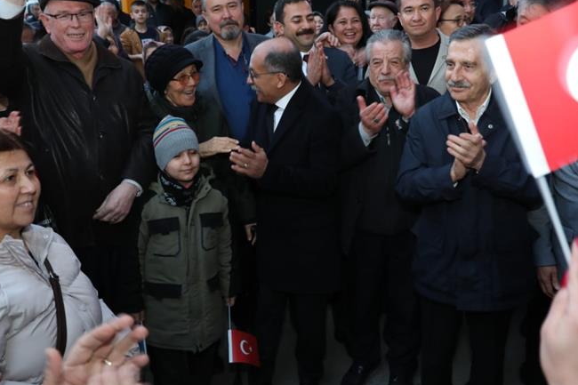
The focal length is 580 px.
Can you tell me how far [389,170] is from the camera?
9.51 ft

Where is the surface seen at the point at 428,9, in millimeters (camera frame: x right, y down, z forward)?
(866, -1141, 3550)

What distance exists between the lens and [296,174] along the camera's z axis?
279 centimetres

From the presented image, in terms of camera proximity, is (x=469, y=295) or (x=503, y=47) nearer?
(x=503, y=47)

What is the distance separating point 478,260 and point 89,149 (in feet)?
6.14

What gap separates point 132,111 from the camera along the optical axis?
2.97 m

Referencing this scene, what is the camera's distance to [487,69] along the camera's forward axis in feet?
7.72

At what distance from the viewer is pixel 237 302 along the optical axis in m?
3.59

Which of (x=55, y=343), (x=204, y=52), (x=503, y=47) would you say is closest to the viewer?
(x=503, y=47)

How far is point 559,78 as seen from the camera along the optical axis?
3.86ft

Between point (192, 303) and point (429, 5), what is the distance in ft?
7.44

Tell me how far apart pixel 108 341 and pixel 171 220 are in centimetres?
145

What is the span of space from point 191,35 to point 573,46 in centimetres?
465

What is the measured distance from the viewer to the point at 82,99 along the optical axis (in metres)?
2.82

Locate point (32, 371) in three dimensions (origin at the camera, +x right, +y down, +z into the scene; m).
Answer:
(-0.78, 0.54, 1.81)

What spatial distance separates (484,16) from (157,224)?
494 cm

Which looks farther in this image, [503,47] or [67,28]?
[67,28]

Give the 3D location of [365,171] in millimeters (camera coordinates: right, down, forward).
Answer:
(394, -111, 2959)

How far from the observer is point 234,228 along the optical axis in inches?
123

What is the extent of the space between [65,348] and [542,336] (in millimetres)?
1429

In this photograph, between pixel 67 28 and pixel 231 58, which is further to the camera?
pixel 231 58

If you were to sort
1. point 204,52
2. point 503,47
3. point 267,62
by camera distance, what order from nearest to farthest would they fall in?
point 503,47 → point 267,62 → point 204,52

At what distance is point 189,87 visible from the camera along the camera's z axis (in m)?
3.05
